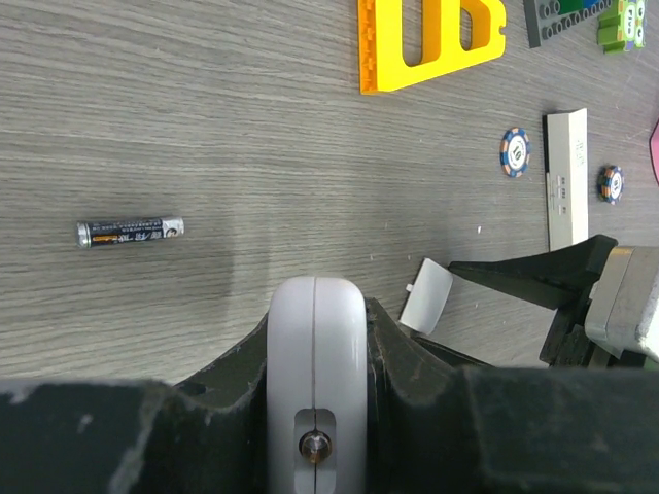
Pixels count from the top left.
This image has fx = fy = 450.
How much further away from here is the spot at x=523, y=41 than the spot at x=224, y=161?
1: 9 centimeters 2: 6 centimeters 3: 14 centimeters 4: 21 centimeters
3
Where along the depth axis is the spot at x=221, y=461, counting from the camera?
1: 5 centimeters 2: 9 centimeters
1
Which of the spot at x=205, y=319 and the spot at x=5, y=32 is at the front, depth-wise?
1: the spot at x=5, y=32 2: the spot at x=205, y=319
1
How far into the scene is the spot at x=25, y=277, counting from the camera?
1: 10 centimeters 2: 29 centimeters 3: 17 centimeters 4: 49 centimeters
3
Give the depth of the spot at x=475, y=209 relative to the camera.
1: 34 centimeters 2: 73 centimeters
1
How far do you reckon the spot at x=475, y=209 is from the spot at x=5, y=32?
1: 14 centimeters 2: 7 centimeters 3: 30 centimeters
3
